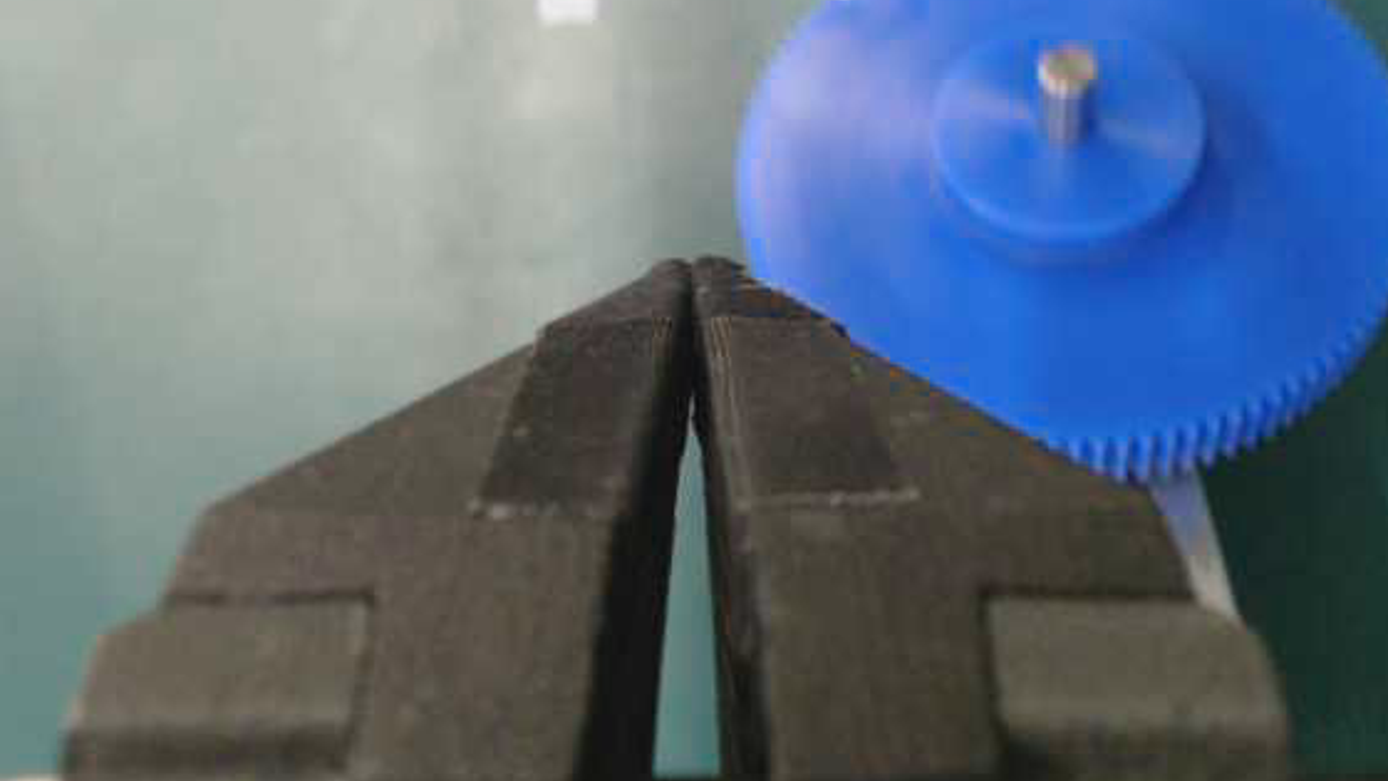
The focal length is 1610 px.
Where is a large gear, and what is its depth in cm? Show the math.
Location: (1146, 286)
Opposite edges: (813, 15), (1378, 320)
Size in the image = sqrt((1378 - 813)**2 + (320 - 15)**2) = 642 px
Physical size ~ 14.5 cm
Depth = focal length * physical size / size in the image = 1610 * 14.5 / 642 = 36.4 cm
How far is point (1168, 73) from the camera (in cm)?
35.2
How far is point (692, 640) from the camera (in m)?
0.358
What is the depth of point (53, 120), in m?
0.490
